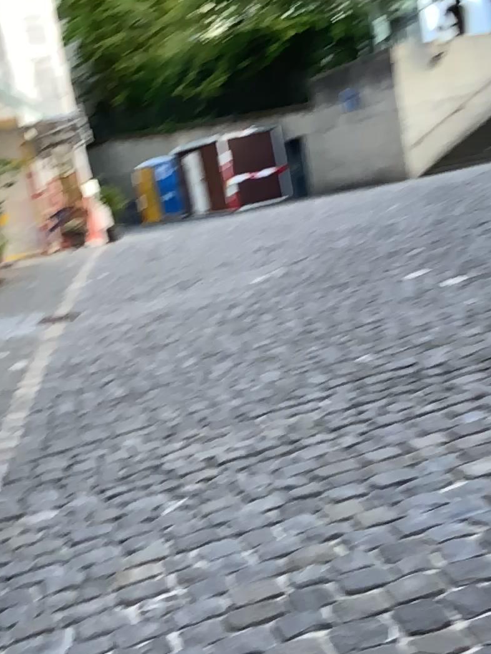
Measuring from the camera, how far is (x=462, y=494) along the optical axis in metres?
3.07

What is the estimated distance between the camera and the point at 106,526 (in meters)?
3.46

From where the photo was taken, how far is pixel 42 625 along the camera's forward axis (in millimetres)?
2829

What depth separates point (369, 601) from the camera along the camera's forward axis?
2.56 meters

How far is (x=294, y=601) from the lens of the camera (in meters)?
2.64

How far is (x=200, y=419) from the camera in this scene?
4.53m

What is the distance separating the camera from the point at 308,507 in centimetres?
323

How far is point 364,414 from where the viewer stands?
13.3 ft
